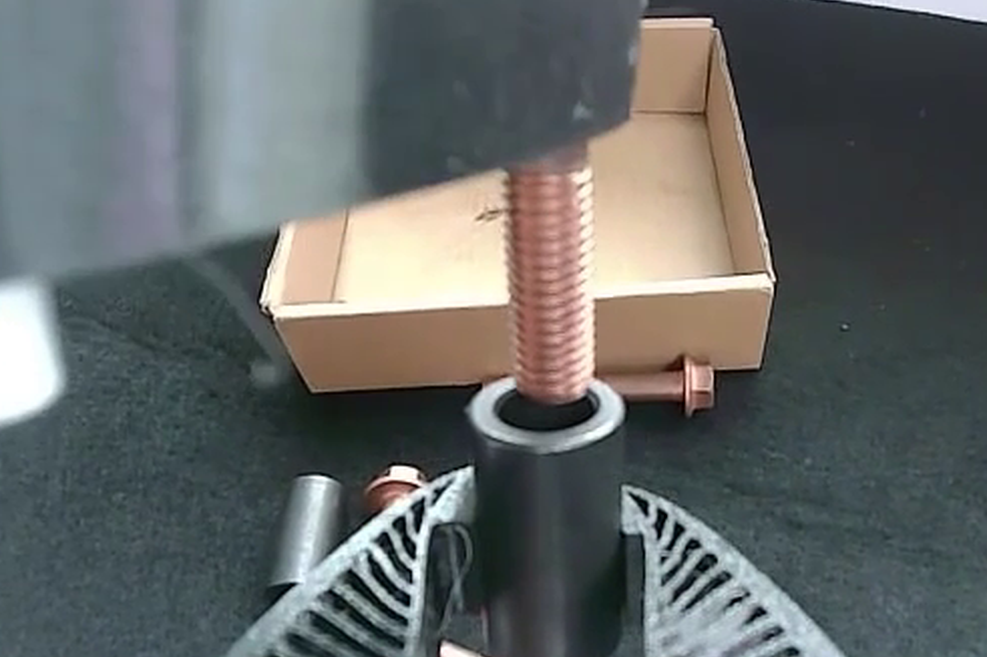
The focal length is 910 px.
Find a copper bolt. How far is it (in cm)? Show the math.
Location: (382, 487)
Edges: (363, 503), (417, 469)
Apparent size = √((417 - 363)² + (503 - 469)²) = 64 px
Physical size ≈ 1.9 cm
Distance from the camera = focal length × physical size / apparent size = 910 × 1.9 / 64 = 27.0 cm
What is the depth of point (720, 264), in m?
0.34
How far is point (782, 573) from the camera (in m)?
0.27
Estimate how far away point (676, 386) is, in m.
0.30
